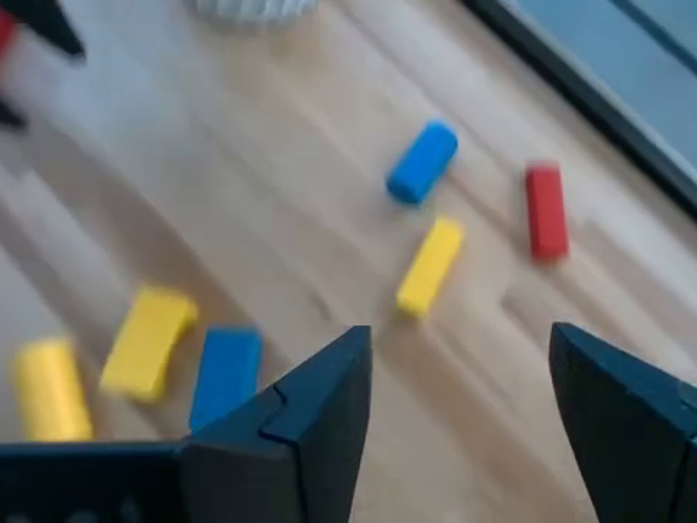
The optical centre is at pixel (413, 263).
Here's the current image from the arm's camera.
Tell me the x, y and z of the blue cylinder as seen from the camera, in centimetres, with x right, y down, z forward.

(0.2, -7.7, 35.4)

